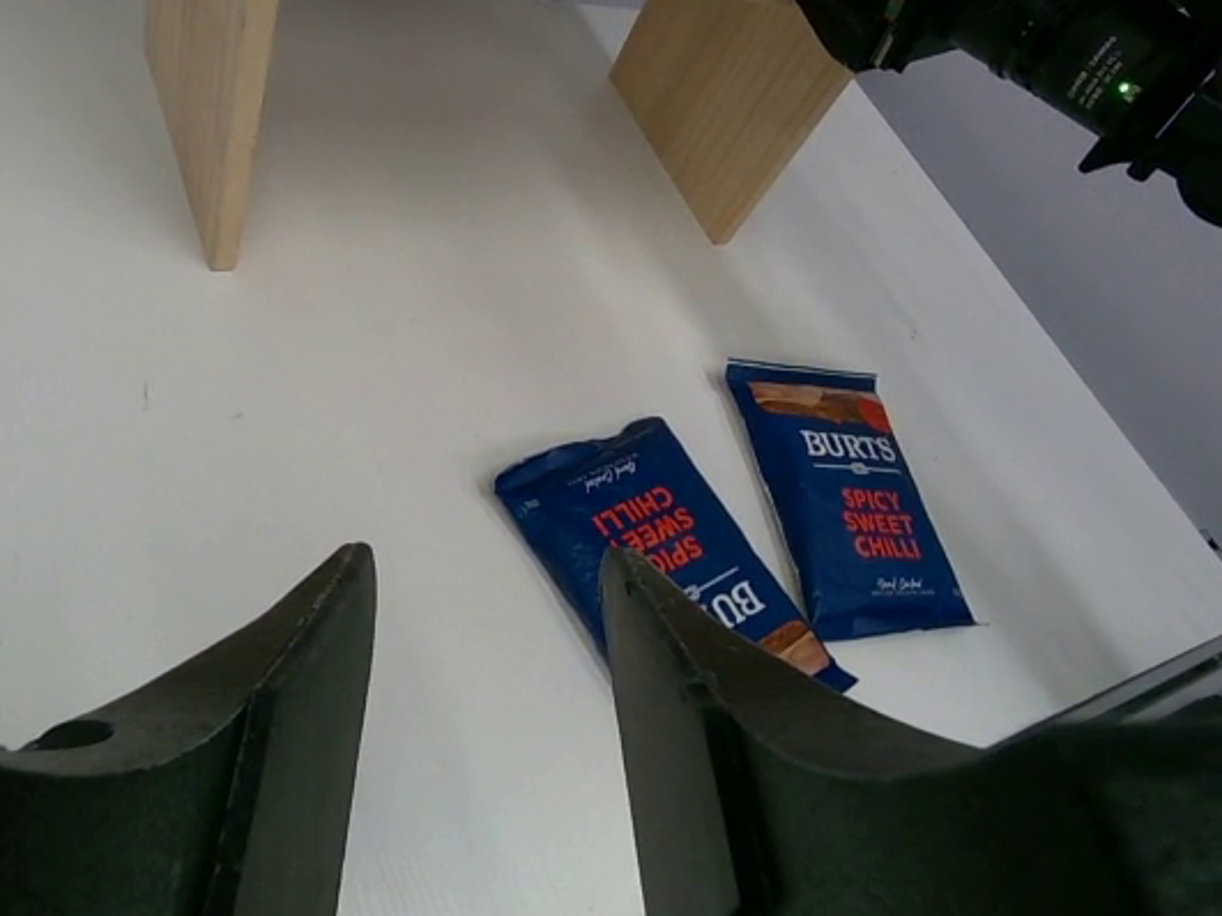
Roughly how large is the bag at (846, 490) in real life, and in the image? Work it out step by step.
True span ≈ 18.9 cm
Opposite edges: (804, 369), (896, 632)
Span in pixels = √((896 − 804)² + (632 − 369)²) = 279 px
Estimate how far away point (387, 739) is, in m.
0.413
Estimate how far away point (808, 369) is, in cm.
63.4
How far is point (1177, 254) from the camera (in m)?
0.771
